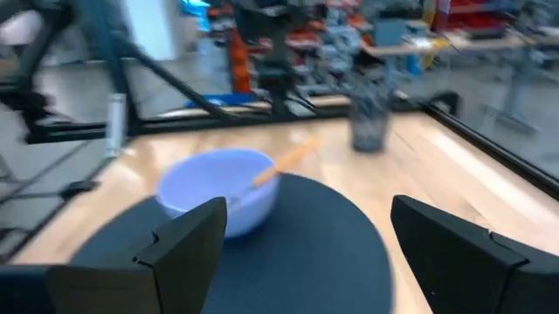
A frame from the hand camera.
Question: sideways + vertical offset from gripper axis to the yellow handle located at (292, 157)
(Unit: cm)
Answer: 0.3 cm to the right; 6.6 cm down

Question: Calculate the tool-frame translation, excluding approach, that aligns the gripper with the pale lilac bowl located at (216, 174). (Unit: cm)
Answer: 10.5 cm to the left; 11.0 cm down

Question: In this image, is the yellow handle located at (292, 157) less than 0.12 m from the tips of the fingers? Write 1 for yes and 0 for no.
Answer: 0

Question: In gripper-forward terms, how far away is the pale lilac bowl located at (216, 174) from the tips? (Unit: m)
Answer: approx. 0.284 m

